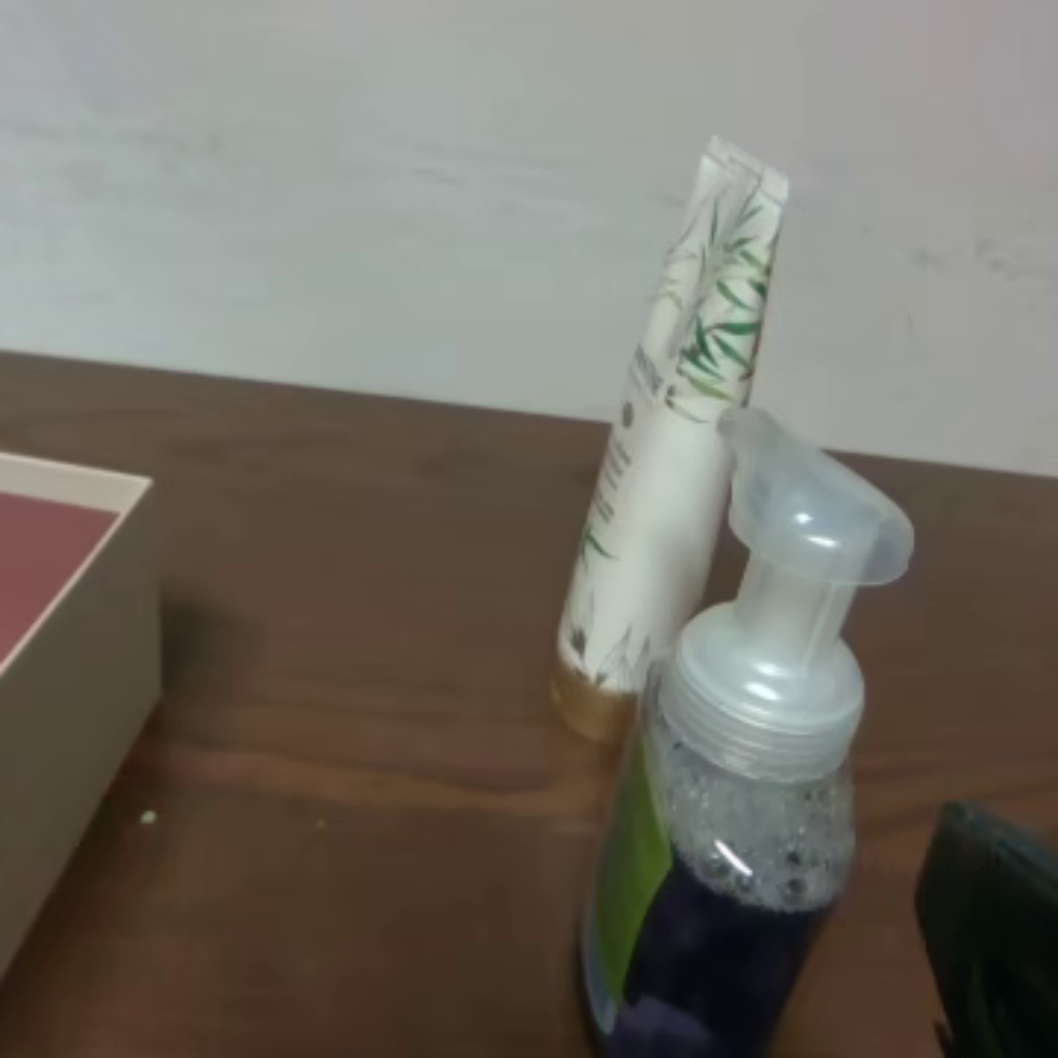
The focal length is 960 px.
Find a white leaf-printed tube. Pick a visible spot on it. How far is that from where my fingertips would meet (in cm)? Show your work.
Where the fingertips would meet: pixel (444, 875), depth ≈ 9.5 cm
White leaf-printed tube: pixel (648, 542), depth ≈ 31.4 cm
Forward = object depth − fingertip depth = 31.4 − 9.5 = 21.9 cm
Right of the fingertips ≈ 6.6 cm
Down from the fingertips ≈ -2.9 cm
Total distance = √(forward² + right² + down²) = √(21.9² + 6.6² + (-2.9)²) = 23.1 cm
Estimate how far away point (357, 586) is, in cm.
42.9
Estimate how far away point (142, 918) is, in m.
0.275
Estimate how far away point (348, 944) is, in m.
0.274
